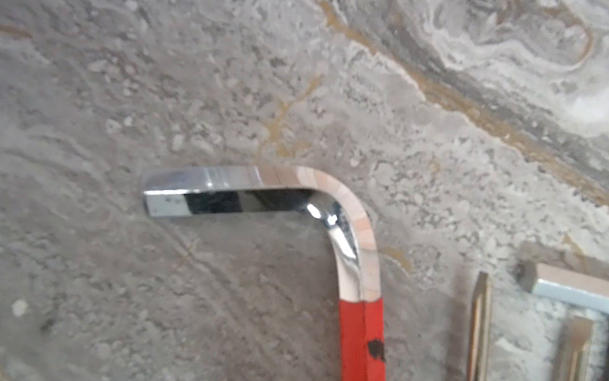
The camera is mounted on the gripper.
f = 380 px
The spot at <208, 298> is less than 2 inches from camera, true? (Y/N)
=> N
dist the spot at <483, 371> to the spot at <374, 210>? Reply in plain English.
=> The vector from the spot at <483, 371> to the spot at <374, 210> has a length of 2.0 inches.
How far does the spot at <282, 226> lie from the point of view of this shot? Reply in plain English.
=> The estimated depth of the spot at <282, 226> from the camera is 3.8 inches.
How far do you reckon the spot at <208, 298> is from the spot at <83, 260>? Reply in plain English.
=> Taking depth into account, the spot at <208, 298> and the spot at <83, 260> are 1.1 inches apart.
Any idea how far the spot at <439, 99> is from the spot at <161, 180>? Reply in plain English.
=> As the crow flies, the spot at <439, 99> to the spot at <161, 180> is 2.8 inches.
